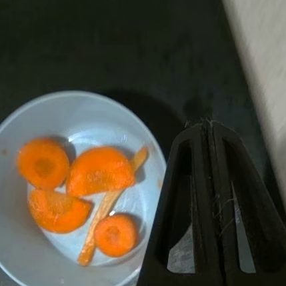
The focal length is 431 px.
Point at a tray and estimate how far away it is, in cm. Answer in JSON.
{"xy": [44, 14], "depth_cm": 31.6}
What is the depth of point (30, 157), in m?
0.28
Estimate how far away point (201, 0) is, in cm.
29.7
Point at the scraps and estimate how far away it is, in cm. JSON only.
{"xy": [98, 170], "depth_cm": 28.2}
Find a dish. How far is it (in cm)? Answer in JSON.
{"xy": [11, 232], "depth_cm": 27.0}
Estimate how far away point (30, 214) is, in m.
0.29
